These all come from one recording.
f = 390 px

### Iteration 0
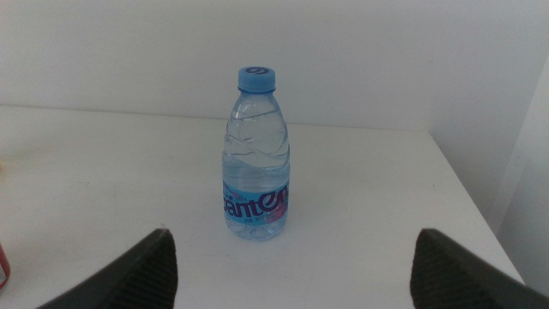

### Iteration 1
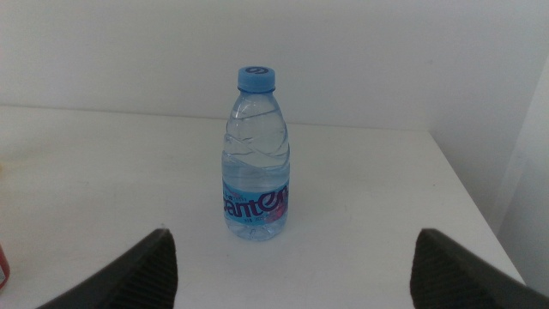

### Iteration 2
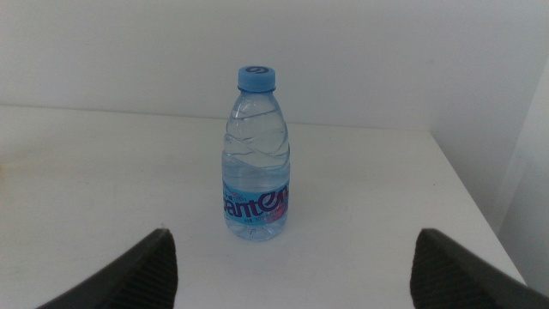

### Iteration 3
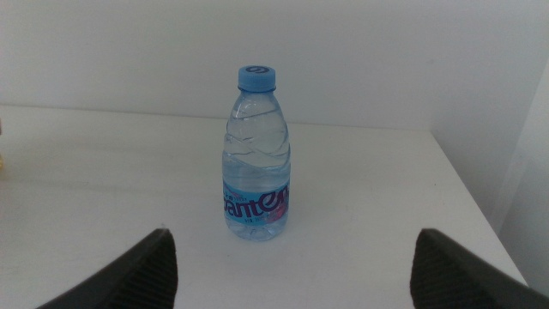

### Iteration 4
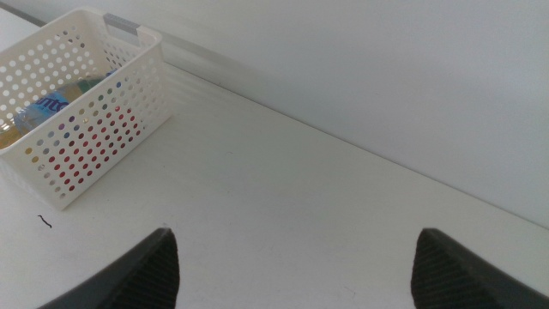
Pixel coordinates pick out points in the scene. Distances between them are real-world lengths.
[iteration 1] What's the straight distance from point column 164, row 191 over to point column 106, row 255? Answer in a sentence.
Going straight from point column 164, row 191 to point column 106, row 255 covers 11.2 centimeters.
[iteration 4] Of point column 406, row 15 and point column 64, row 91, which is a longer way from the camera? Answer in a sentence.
From the camera's viewpoint, the farther of point column 406, row 15 and point column 64, row 91 is point column 64, row 91.
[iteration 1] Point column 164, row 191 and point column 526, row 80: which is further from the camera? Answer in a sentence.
Depth comparison of point column 164, row 191 and point column 526, row 80: the farther is point column 526, row 80.
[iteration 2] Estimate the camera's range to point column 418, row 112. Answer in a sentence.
The estimated depth of point column 418, row 112 from the camera is 62.3 centimeters.
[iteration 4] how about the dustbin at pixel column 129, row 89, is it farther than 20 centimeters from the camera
yes
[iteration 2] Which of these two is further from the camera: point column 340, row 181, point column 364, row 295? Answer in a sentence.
Given point column 340, row 181 and point column 364, row 295, the farther one from the lens is point column 340, row 181.
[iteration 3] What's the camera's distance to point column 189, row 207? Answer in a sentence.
The range from the camera to point column 189, row 207 is 42.9 centimeters.
